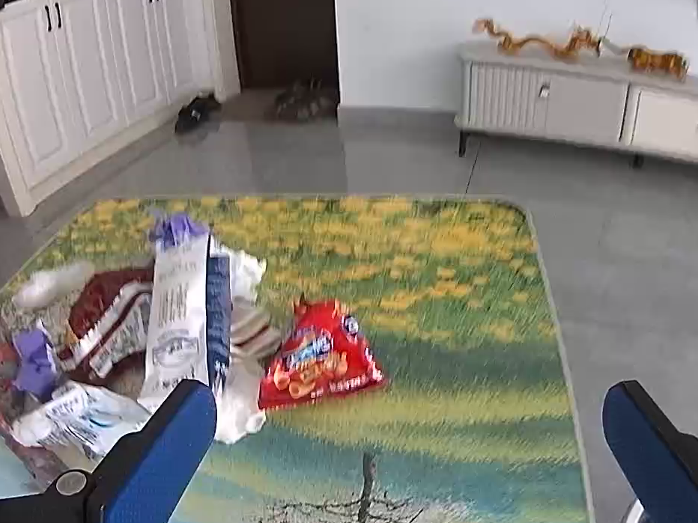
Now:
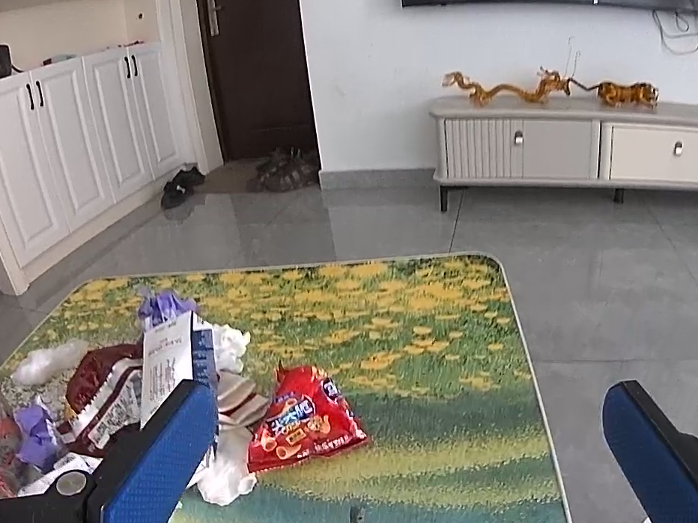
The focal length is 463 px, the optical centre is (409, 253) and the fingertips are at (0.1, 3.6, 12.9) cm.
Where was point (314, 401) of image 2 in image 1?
[333, 338]
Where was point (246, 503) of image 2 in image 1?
[253, 441]
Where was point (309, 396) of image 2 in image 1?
[328, 332]
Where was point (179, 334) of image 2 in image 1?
[194, 259]
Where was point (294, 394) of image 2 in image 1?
[313, 329]
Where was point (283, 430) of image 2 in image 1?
[298, 366]
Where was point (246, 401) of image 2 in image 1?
[259, 333]
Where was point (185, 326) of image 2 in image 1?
[201, 251]
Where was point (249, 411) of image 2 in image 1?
[262, 344]
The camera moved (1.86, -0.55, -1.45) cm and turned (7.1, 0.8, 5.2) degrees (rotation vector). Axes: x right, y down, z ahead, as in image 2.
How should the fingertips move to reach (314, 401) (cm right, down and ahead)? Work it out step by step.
Same point in image 1: (333, 338)
Lens distortion: too large to triangulate
Estimated depth: about 30.4 cm
Right of the camera: about -6.6 cm
Down from the camera: about 10.3 cm
Offset = (right, down, depth) - fingertips = (-6.6, 10.3, 30.4) - (0.1, 3.6, 12.9) = (-6.7, 6.7, 17.5) cm
Is that point where the fingertips would close? no
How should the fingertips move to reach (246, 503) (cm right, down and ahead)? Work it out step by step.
Same point in image 1: (253, 441)
Lens distortion: too large to triangulate
Estimated depth: about 26.1 cm
Right of the camera: about -10.9 cm
Down from the camera: about 16.6 cm
Offset = (right, down, depth) - fingertips = (-10.9, 16.6, 26.1) - (0.1, 3.6, 12.9) = (-11.0, 13.0, 13.2) cm
Is that point where the fingertips would close? no
